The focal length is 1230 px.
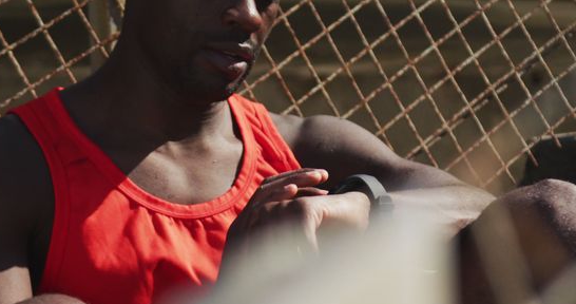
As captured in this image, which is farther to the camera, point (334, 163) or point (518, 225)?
point (334, 163)

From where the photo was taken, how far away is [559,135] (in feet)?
12.7

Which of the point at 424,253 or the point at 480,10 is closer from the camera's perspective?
the point at 424,253

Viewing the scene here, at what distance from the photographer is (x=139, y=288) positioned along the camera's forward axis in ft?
7.33

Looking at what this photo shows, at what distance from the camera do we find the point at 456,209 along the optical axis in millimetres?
2349

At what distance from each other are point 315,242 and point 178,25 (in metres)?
0.59

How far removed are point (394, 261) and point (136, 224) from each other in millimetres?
479

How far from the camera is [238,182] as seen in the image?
2.48 meters

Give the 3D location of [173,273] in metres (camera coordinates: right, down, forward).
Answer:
(-0.21, 0.22, 2.26)

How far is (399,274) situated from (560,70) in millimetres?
3380

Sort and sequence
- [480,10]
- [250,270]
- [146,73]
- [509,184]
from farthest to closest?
[509,184]
[480,10]
[146,73]
[250,270]

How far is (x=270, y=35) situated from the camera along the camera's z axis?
14.9 feet

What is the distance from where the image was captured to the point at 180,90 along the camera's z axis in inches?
96.1

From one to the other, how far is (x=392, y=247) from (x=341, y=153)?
1.69 ft

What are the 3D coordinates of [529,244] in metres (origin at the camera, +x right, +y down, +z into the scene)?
(0.41, 0.16, 2.10)

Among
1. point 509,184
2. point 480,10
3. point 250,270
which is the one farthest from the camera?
point 509,184

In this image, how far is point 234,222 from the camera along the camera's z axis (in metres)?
2.14

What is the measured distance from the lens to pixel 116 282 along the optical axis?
87.7 inches

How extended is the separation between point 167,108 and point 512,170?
105 inches

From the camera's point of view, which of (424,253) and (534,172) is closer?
(424,253)

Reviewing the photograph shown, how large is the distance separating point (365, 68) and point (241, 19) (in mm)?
2688

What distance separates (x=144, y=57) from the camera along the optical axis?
8.11 ft

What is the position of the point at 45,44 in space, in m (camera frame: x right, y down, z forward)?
(-0.88, -0.39, 4.51)
